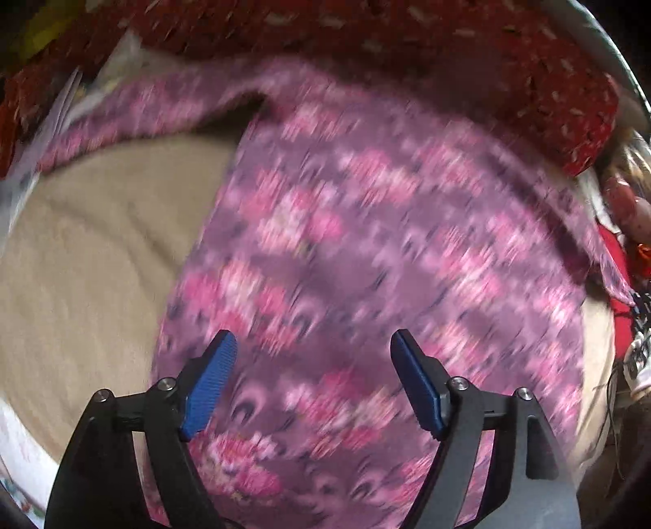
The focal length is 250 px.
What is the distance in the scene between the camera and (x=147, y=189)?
0.536 ft

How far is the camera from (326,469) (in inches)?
4.31

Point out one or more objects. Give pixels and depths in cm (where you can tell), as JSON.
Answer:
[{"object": "purple floral garment", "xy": [346, 252], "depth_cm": 15.5}, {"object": "beige bed cover", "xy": [90, 252]}, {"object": "dark red patterned cushion", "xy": [427, 49]}]

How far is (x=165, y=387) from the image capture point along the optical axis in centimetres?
6.6

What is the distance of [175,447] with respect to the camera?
0.145 ft

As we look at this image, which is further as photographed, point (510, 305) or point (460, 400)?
point (510, 305)

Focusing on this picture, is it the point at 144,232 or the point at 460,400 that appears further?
the point at 144,232

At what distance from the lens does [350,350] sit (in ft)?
0.439

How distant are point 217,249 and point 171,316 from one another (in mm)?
53

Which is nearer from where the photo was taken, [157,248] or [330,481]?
[330,481]

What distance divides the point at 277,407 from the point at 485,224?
8.49 inches

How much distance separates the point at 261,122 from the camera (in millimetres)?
190

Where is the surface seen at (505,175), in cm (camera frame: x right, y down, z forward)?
(22.1, -10.8, 21.7)

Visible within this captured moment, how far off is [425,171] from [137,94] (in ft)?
1.136

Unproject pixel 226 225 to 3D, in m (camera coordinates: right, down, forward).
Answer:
(-0.061, -0.028, 0.158)

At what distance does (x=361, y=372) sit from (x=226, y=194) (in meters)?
0.147

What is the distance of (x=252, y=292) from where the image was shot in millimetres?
145

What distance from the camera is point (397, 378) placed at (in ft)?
0.426
